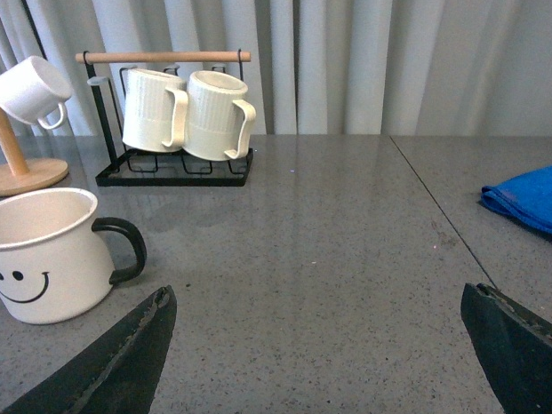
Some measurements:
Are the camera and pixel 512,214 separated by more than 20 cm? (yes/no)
Yes.
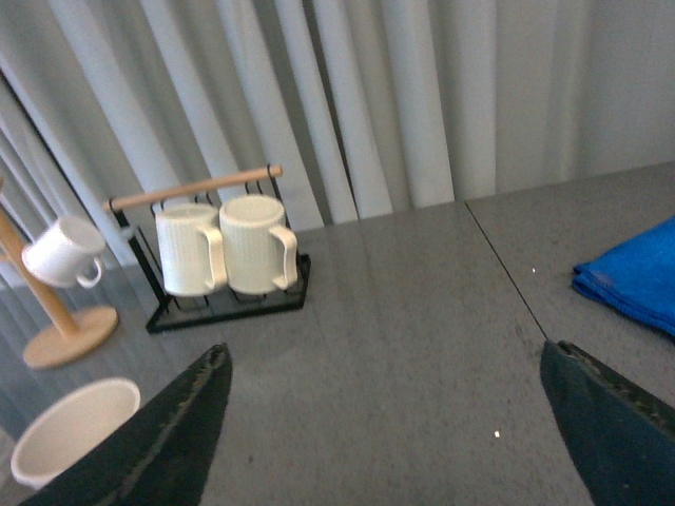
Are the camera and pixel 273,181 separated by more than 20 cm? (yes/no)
Yes.
